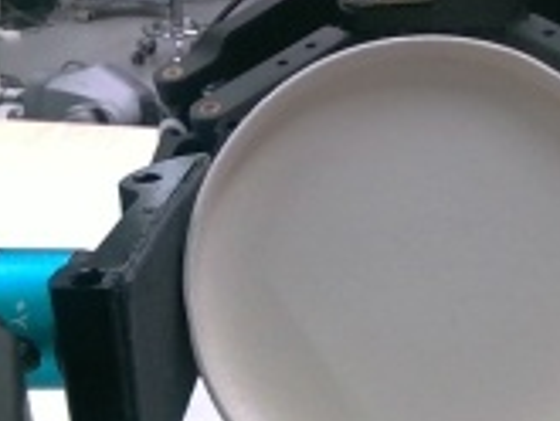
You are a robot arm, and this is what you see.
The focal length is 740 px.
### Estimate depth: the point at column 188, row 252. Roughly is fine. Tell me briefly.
The point at column 188, row 252 sits about 8 cm away.

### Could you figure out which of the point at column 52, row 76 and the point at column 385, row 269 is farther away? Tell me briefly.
The point at column 52, row 76 lies farther out.

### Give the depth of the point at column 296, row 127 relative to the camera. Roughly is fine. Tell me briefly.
The camera is 8 cm from the point at column 296, row 127.

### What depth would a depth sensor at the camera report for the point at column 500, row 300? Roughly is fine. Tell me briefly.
Estimated at 8 cm.

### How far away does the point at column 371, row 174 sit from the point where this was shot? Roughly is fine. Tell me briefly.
I'd estimate 8 cm.

